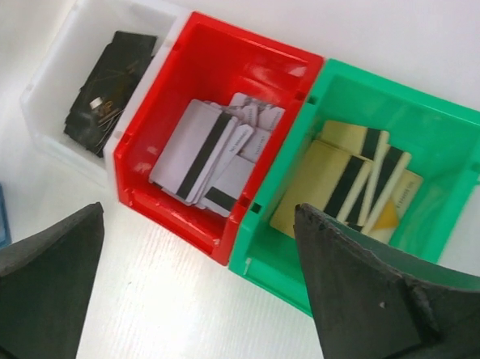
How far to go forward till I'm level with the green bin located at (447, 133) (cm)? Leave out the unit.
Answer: 8.9
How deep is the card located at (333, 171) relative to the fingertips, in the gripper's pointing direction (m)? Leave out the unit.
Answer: 0.108
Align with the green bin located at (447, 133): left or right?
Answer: right
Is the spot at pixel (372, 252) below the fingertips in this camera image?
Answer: yes
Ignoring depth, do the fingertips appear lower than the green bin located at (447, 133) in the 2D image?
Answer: yes
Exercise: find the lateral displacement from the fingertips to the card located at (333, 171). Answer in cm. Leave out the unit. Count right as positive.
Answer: 11.5
